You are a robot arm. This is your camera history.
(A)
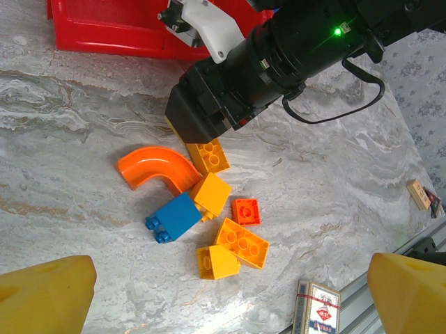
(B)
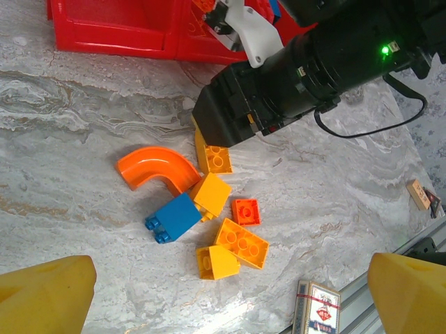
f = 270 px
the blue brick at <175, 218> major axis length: 4.8 centimeters
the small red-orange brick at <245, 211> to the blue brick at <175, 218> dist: 10.4 centimeters
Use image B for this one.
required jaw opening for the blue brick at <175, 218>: 3.2 centimeters
